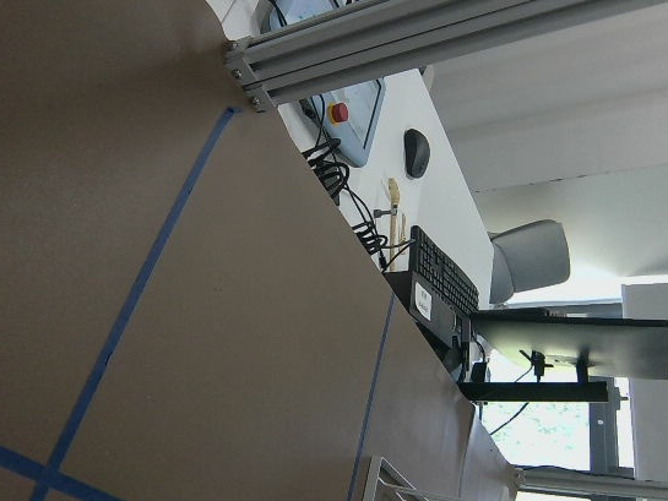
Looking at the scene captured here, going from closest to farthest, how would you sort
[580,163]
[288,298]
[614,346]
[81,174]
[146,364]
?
[81,174], [146,364], [288,298], [614,346], [580,163]

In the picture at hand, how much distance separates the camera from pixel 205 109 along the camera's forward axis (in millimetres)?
508

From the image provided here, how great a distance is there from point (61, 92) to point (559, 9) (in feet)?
1.173

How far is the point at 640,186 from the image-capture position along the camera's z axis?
2.203 meters

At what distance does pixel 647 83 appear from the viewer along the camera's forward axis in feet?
7.349

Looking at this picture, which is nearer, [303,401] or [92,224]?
[92,224]

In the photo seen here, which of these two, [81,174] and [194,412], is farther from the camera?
[194,412]

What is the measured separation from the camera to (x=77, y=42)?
398 mm

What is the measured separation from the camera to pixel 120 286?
0.410 metres

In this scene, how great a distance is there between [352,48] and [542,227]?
6.249 ft

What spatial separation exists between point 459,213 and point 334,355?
92.5 centimetres

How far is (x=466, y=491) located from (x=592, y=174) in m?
1.565

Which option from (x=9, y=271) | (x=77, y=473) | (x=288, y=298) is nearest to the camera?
(x=9, y=271)

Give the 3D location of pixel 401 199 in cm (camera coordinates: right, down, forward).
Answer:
(13.7, -10.5, 116.6)

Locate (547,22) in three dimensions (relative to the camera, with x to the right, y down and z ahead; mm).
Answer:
(159, -170, 430)

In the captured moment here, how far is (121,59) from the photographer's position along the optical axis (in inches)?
16.93

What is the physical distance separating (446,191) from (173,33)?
3.395ft

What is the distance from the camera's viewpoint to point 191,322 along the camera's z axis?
0.469 metres

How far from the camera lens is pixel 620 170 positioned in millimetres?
2157

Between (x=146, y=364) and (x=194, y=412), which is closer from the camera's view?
(x=146, y=364)

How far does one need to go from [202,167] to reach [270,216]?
0.341 feet

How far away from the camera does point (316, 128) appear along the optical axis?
89.1cm

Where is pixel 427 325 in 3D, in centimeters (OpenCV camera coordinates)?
(17.0, 13.7, 104.2)
